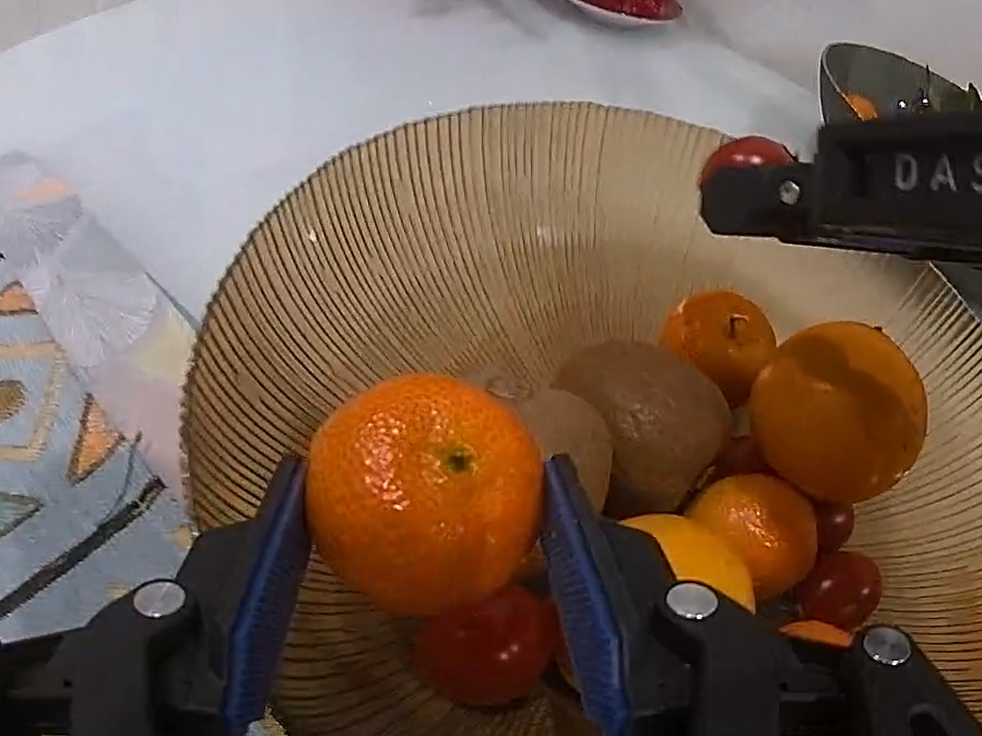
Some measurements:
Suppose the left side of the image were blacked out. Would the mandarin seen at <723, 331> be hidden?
no
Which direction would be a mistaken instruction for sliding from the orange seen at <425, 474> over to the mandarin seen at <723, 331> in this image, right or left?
left
